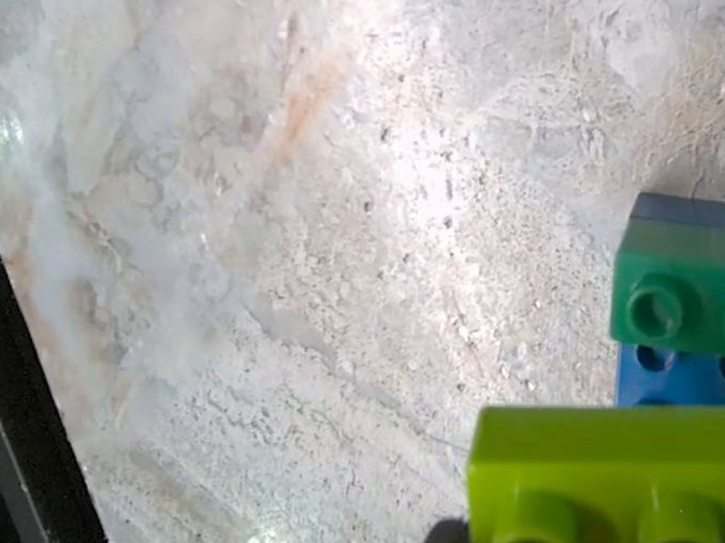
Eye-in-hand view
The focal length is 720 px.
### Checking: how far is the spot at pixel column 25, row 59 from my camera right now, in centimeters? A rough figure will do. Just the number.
20

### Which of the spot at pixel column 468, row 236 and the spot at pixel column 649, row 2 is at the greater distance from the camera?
spot at pixel column 468, row 236

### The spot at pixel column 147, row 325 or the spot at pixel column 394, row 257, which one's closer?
spot at pixel column 394, row 257

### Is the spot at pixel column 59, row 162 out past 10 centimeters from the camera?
yes

